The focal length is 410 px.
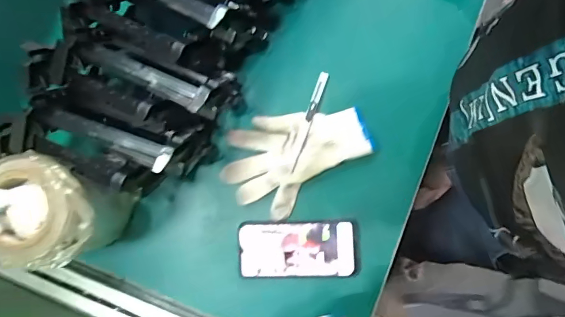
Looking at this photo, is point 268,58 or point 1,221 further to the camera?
point 268,58

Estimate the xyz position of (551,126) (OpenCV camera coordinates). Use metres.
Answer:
(0.185, -0.022, 0.278)

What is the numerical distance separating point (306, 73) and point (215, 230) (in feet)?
0.886

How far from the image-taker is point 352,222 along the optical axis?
0.566m

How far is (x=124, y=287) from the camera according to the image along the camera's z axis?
57.3cm

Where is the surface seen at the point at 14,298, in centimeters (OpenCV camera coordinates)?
(-38.9, 20.4, 58.8)

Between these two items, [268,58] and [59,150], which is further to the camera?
[268,58]

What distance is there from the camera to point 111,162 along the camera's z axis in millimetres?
471

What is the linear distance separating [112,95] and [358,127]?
0.318 meters

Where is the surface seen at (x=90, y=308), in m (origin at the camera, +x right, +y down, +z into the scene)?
(-0.260, 0.203, 0.548)

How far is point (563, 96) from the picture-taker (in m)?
0.275

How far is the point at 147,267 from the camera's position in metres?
0.594

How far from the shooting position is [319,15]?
61.5cm

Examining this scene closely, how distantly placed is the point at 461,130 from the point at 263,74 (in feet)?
0.976

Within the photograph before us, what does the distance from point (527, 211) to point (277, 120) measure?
33.4cm

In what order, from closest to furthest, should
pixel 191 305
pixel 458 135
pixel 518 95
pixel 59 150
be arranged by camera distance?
pixel 518 95 → pixel 458 135 → pixel 59 150 → pixel 191 305

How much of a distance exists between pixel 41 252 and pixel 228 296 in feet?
0.822

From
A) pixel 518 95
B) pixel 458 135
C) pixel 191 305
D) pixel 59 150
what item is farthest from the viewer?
pixel 191 305

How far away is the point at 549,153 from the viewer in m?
0.278

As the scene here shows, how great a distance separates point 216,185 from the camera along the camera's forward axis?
588 millimetres

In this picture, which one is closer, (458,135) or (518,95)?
(518,95)

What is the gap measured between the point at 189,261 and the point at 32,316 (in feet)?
0.779

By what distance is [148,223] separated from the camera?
0.595 meters
